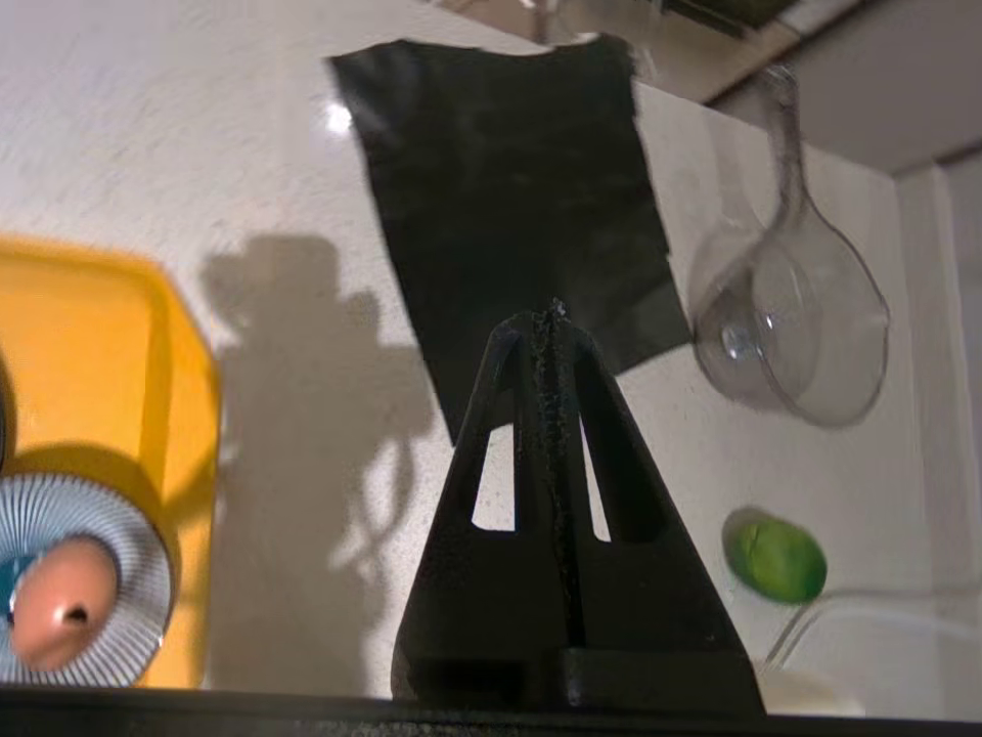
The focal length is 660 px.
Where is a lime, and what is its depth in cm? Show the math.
Location: (775, 560)
Edge pixels: (723, 537), (826, 580)
Apparent span = √((826 - 723)² + (580 - 537)²) = 112 px
True span ≈ 8.5 cm
Depth = focal length · true span / apparent span = 660 · 8.5 / 112 = 50.1 cm
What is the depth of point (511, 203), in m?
0.49
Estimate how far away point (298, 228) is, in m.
0.41
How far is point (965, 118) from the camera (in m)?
0.55
